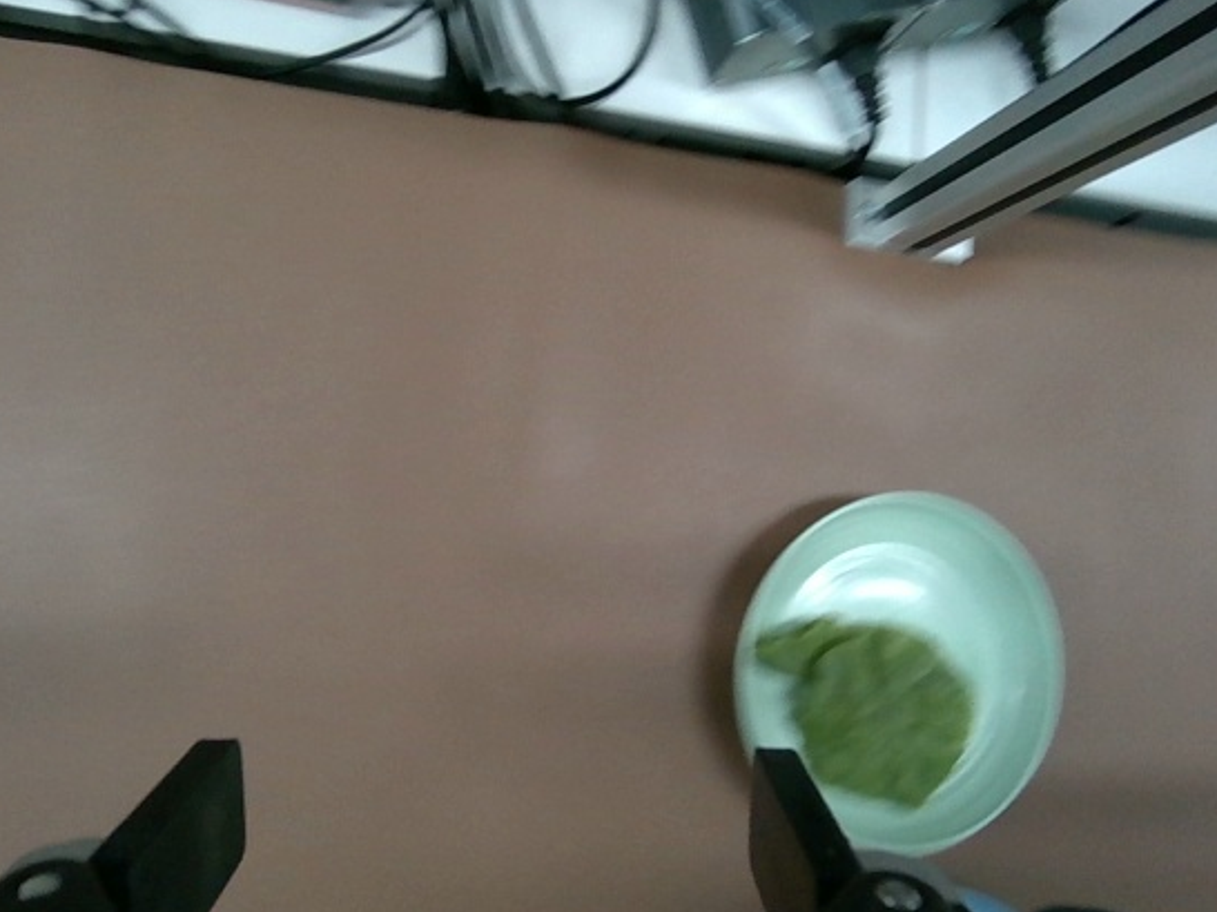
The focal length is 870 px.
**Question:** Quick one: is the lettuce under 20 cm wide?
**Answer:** Yes

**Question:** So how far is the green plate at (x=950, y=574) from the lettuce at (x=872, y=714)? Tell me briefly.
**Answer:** About 9.7 cm.

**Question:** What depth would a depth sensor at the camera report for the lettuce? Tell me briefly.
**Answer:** Roughly 47.5 cm from the viewpoint.

